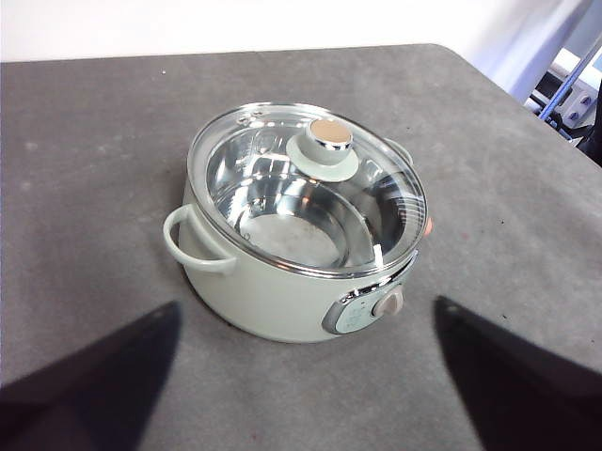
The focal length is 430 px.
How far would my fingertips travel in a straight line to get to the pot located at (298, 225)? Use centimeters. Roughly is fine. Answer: 41 centimeters.
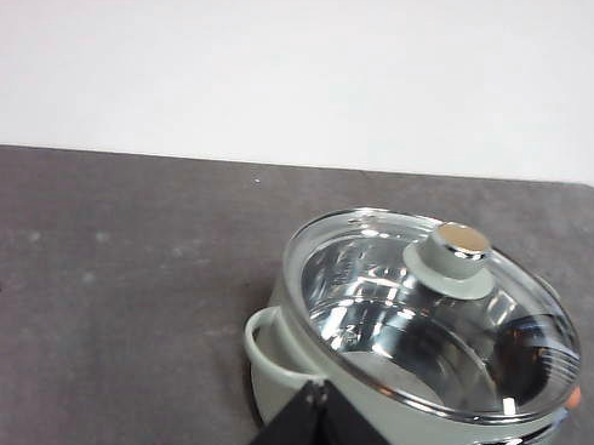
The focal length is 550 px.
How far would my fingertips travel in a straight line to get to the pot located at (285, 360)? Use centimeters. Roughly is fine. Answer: 25 centimeters.
